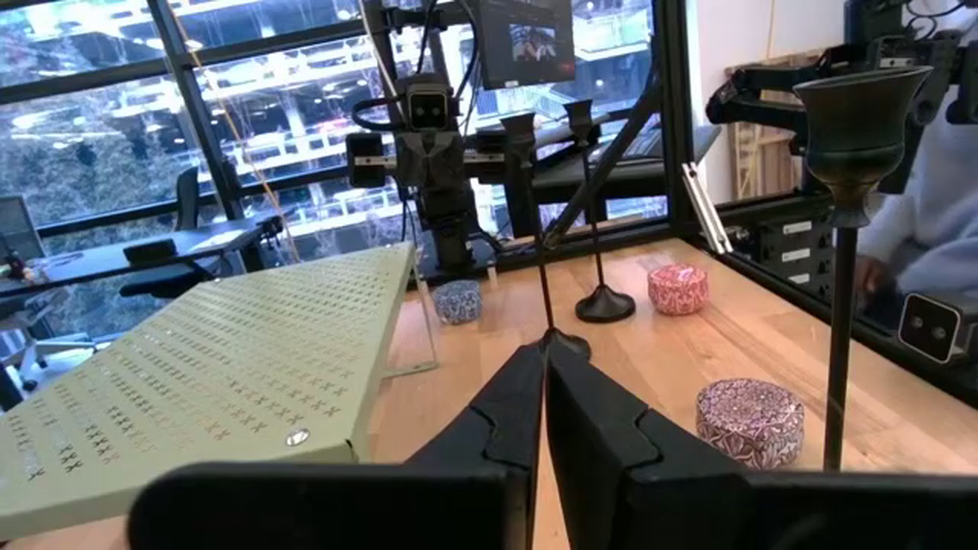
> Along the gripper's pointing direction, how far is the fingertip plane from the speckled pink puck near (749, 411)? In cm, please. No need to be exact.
17
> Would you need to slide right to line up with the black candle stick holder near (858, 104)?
Yes.
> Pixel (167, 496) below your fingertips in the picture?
Yes.
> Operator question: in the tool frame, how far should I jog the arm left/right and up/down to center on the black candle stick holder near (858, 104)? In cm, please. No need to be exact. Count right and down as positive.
(9, -5)
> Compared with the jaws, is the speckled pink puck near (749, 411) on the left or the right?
right
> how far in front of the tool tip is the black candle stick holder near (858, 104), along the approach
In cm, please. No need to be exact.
5
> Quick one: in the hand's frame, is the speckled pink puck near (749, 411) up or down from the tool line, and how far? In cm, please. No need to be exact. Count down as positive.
13
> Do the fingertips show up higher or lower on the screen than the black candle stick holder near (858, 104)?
Lower.
